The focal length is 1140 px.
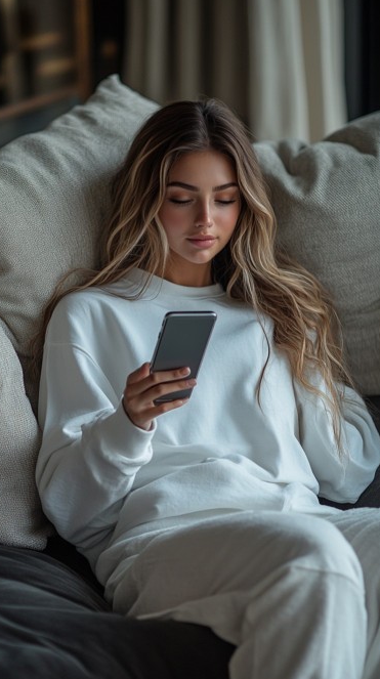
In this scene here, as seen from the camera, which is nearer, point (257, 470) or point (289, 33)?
point (257, 470)

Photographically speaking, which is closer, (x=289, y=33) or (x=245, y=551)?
(x=245, y=551)

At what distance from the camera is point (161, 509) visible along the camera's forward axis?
1.67m

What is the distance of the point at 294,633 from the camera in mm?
1362

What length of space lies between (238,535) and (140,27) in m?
2.64

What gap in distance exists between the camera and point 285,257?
6.69 feet

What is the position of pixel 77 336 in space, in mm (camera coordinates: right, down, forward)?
(-178, -5, 1803)

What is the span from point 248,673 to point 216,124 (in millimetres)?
933

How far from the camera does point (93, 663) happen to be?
1.39 metres

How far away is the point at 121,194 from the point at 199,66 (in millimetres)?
1905

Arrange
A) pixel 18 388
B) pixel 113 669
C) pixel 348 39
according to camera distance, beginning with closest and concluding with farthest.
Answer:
pixel 113 669 → pixel 18 388 → pixel 348 39

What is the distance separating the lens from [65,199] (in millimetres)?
1939

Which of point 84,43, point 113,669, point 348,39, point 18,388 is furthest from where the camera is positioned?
point 84,43

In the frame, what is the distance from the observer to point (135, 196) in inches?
74.6

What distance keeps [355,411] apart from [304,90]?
173 centimetres

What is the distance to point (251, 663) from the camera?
1.38 m

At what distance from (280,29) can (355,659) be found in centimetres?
246

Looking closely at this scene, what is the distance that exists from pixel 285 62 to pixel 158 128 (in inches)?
65.1

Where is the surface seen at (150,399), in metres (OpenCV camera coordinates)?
(-0.06, 0.08, 1.59)

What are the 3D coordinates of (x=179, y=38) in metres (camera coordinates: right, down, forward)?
(-0.03, -0.97, 3.69)

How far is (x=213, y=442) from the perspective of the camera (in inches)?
70.4

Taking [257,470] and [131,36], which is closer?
[257,470]

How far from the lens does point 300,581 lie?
1387 millimetres
